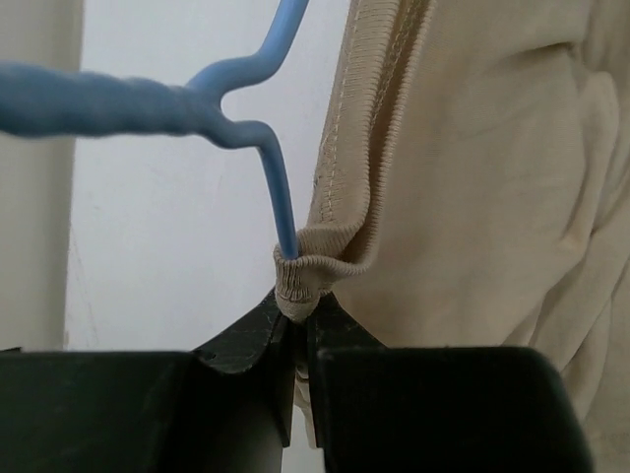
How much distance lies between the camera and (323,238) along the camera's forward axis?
0.345ft

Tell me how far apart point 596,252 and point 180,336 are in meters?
0.39

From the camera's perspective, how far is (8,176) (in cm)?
48.6

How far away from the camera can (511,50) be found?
185 mm

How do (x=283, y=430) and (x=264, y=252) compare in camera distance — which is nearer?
(x=283, y=430)

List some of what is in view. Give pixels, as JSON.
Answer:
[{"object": "ribbed neck band", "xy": [300, 276]}, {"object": "light-blue wire hanger", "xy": [240, 128]}]

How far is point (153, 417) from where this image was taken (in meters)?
0.03

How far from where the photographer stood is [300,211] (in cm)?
31.6

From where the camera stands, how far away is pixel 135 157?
0.43 meters

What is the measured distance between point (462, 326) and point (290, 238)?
0.435ft

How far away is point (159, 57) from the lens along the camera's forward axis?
0.39 metres

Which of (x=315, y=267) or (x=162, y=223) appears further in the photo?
(x=162, y=223)

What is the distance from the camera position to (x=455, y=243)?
196mm

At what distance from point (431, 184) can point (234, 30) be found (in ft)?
0.80

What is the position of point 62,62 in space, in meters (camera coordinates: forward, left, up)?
(0.488, 0.327, 0.229)

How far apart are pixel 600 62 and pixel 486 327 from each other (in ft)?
0.47

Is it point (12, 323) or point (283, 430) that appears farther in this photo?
point (12, 323)

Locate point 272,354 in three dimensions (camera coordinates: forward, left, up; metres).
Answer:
(0.078, 0.009, -0.023)
